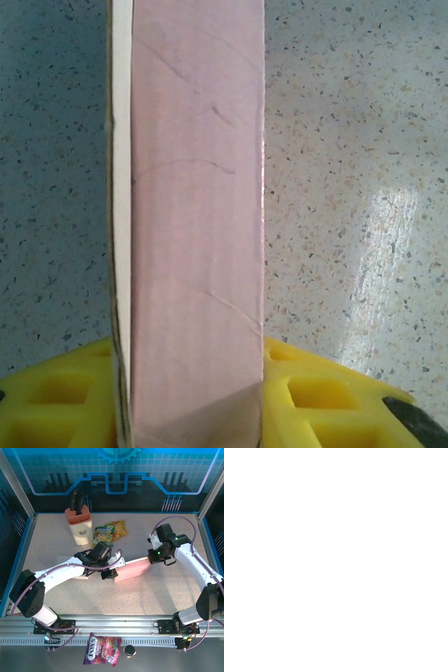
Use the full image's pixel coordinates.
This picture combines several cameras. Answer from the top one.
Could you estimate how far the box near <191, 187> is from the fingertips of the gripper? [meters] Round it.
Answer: 0.05
